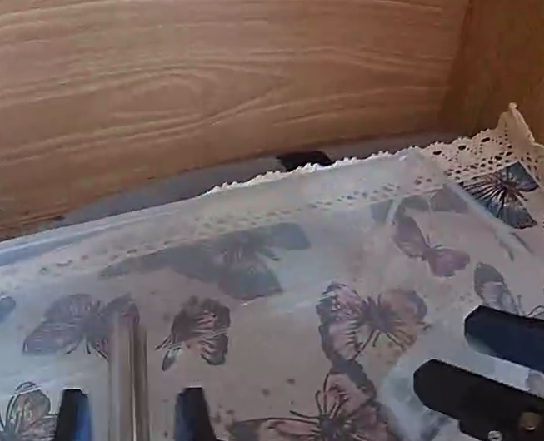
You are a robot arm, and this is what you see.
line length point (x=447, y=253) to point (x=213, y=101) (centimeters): 18.9
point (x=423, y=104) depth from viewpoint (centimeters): 47.2
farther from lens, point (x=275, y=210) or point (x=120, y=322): point (x=275, y=210)
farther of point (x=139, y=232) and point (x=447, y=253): point (x=447, y=253)
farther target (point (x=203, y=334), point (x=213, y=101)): point (x=213, y=101)
